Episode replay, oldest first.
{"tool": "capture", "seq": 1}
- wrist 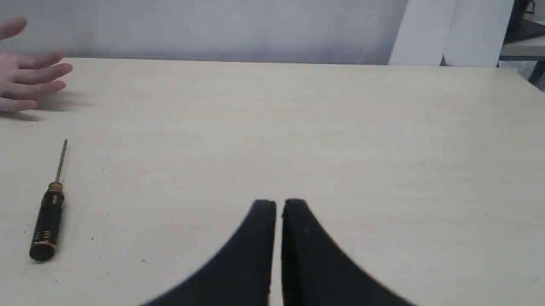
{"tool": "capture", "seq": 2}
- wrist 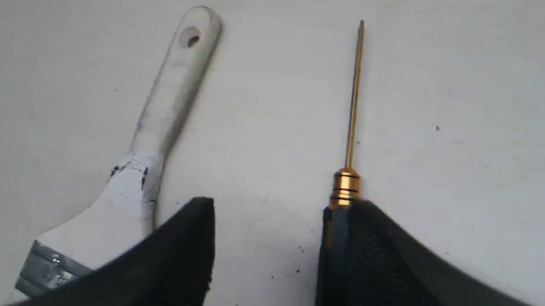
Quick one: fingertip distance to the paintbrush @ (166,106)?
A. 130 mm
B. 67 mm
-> A.
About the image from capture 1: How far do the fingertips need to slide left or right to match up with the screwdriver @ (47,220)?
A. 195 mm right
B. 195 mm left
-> B.
